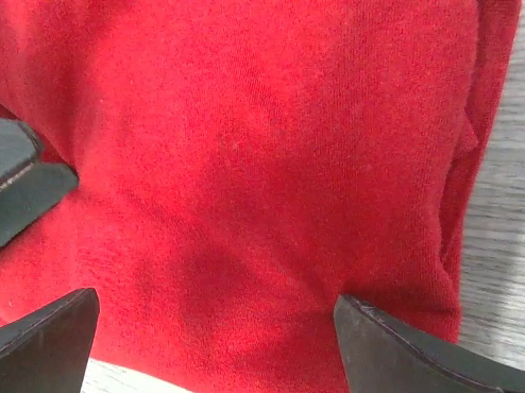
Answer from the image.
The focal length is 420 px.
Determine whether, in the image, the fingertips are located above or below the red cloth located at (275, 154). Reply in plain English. In the image, the fingertips are below the red cloth located at (275, 154).
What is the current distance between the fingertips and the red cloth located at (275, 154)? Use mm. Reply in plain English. The separation between the fingertips and the red cloth measures 56 millimeters.
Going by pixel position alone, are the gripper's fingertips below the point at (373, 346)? No.
